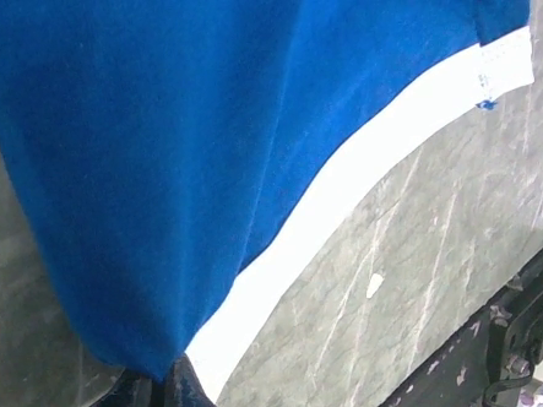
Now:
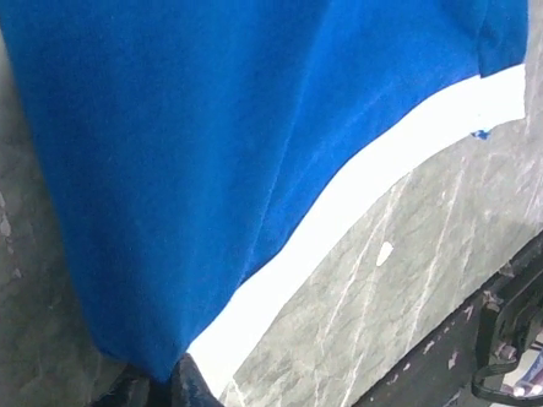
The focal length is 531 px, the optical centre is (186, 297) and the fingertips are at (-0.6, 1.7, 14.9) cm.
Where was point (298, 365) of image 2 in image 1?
[289, 401]
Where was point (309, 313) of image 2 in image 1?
[296, 351]
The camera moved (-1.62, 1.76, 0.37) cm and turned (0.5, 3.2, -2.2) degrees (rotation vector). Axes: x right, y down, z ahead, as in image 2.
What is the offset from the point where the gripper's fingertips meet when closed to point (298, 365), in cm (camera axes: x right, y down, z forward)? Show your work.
Same point in image 1: (289, 401)
Lens distortion: small
Without the rotation = (289, 401) rotated by (-0.5, -3.2, 2.2) degrees = (255, 408)
Shift in x = 255 − 298 = -43 px
Pixels from centre = 255 − 186 = 69 px
Depth = (focal length × move right − pixels from centre × move ahead) / shift = (531 × (-1.62) − 69 × 0.37) / (-43) = (-860.22 − 25.53) / (-43) = -885.75 / (-43) = 20.6 cm
Right of the camera = (x − centre x) × depth / focal length = (298 − 186) × 20.6 / 531 = 4.3 cm
Down from the camera = (y − centre y) × depth / focal length = (365 − 297) × 20.6 / 531 = 2.6 cm
Offset = (right, down, depth) − fingertips = (4.3, 2.6, 20.6) − (-0.6, 1.7, 14.9) = (4.9, 0.9, 5.7) cm
Between the fingers? no
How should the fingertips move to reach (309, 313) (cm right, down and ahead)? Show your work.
Same point in image 1: (296, 351)
Lens distortion: small
Without the rotation = (296, 351) rotated by (-0.5, -3.2, 2.2) degrees = (263, 359)
Shift in x = 263 − 309 = -46 px
Pixels from centre = 263 − 186 = 77 px
Depth = (focal length × move right − pixels from centre × move ahead) / shift = (531 × (-1.62) − 77 × 0.37) / (-46) = (-860.22 − 28.49) / (-46) = -888.71 / (-46) = 19.3 cm
Right of the camera = (x − centre x) × depth / focal length = (309 − 186) × 19.3 / 531 = 4.5 cm
Down from the camera = (y − centre y) × depth / focal length = (313 − 297) × 19.3 / 531 = 0.6 cm
Offset = (right, down, depth) − fingertips = (4.5, 0.6, 19.3) − (-0.6, 1.7, 14.9) = (5.1, -1.1, 4.4) cm
Between the fingers? no
